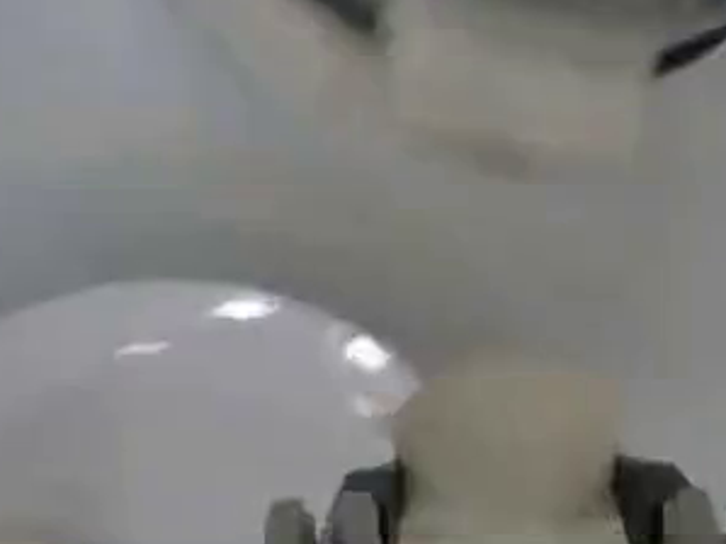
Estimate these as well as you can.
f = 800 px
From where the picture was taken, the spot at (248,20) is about 33.9cm away.
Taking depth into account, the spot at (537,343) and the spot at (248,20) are 22.1cm apart.
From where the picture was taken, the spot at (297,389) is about 38.3cm away.
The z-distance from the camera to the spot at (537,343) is 42.8cm.
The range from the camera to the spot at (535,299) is 43.0cm.
